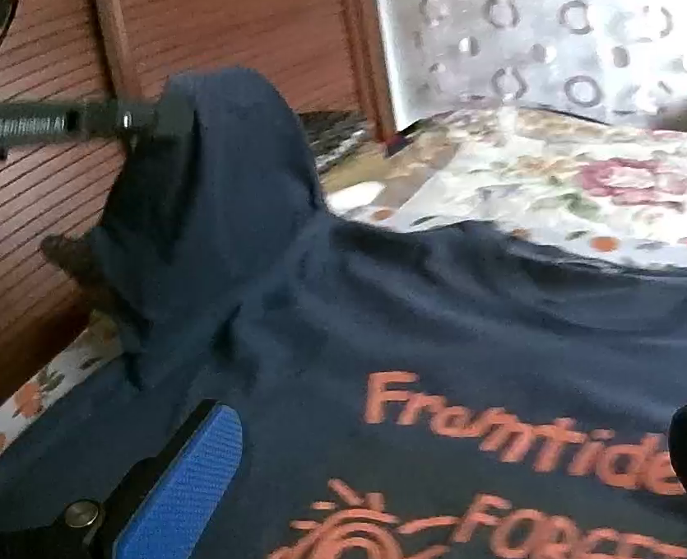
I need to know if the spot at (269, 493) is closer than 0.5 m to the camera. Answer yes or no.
Yes.
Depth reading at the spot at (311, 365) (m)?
0.34 m.
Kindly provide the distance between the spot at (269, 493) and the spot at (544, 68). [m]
2.04 m.
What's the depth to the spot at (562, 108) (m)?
1.90 m.
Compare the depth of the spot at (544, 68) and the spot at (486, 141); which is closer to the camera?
The spot at (486, 141).
